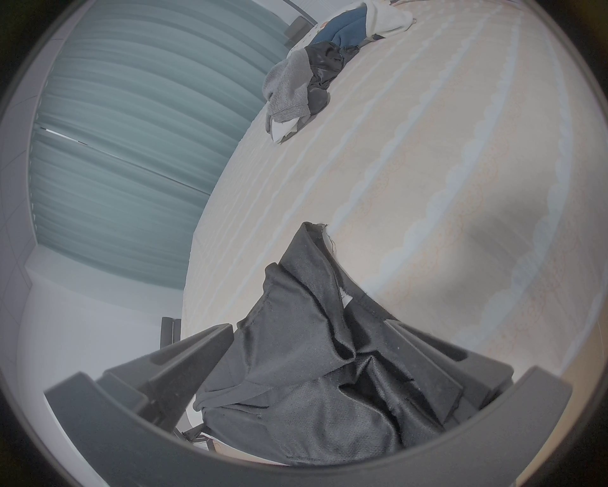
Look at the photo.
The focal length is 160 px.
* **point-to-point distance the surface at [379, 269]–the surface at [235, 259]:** 305 mm.
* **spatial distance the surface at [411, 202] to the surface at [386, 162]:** 54 mm.
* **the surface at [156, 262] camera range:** 1638 mm.
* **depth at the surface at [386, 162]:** 143 mm.
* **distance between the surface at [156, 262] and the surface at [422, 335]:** 2495 mm.
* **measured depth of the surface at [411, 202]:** 117 mm.
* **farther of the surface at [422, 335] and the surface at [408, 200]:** The surface at [408, 200].
